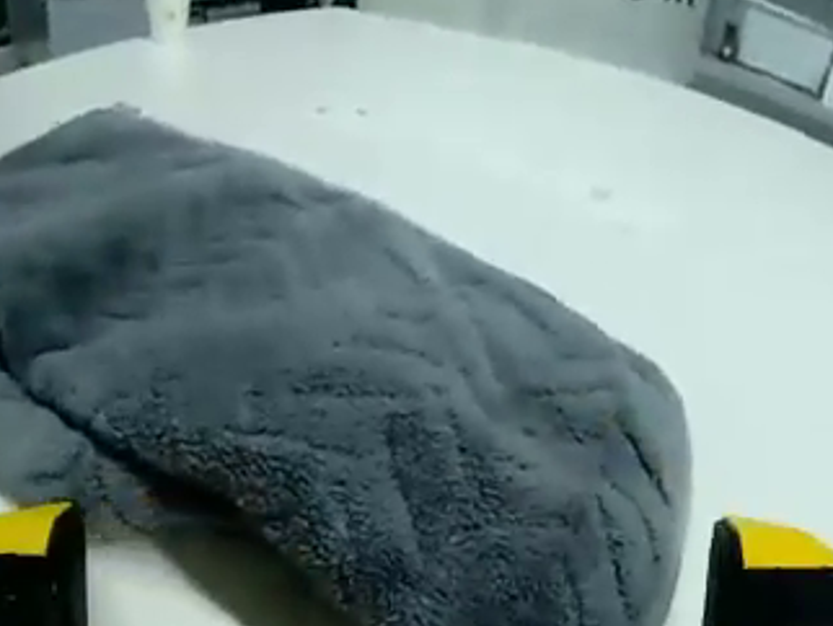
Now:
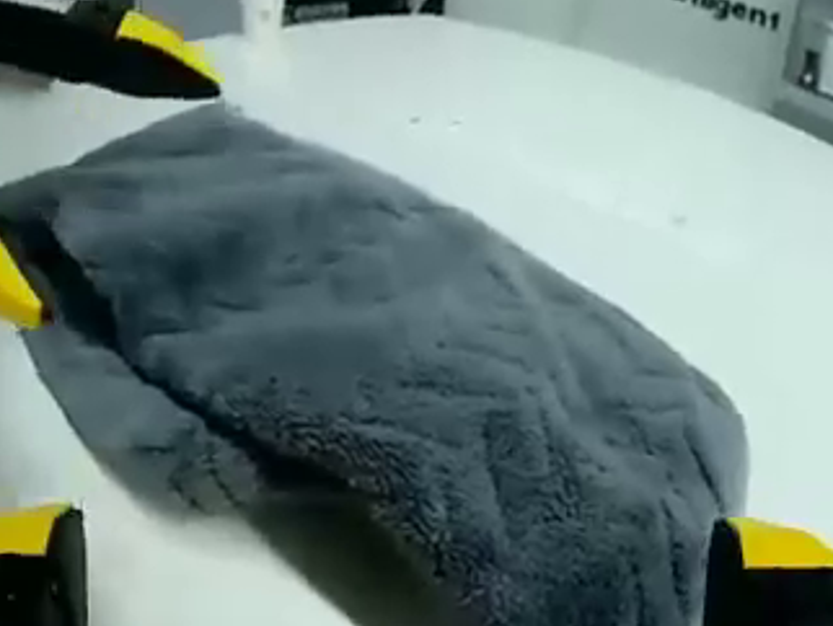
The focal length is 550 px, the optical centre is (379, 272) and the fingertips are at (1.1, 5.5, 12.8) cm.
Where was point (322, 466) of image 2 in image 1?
[209, 487]
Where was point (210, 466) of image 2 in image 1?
[101, 492]
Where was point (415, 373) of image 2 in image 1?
[307, 376]
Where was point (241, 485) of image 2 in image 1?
[134, 509]
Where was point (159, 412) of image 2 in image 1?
[50, 435]
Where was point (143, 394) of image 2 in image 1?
[34, 417]
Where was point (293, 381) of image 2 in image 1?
[178, 393]
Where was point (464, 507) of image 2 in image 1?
[367, 523]
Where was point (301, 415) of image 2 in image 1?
[182, 430]
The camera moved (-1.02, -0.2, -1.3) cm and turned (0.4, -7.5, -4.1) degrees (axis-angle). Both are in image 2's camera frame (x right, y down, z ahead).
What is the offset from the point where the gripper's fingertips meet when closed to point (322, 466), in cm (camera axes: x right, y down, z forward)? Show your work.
In image 1: (209, 487)
Lens distortion: too large to triangulate
Depth ~ 13.7 cm
Right of the camera ~ -1.5 cm
Down from the camera ~ 5.1 cm
Offset = (right, down, depth) - fingertips = (-1.5, 5.1, 13.7) - (1.1, 5.5, 12.8) = (-2.6, -0.4, 0.9) cm
Between the fingers? maybe
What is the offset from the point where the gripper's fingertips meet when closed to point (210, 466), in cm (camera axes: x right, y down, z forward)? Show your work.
In image 1: (101, 492)
Lens distortion: too large to triangulate
Depth ~ 14.8 cm
Right of the camera ~ -4.9 cm
Down from the camera ~ 5.7 cm
Offset = (right, down, depth) - fingertips = (-4.9, 5.7, 14.8) - (1.1, 5.5, 12.8) = (-6.0, 0.2, 2.0) cm
Between the fingers? no
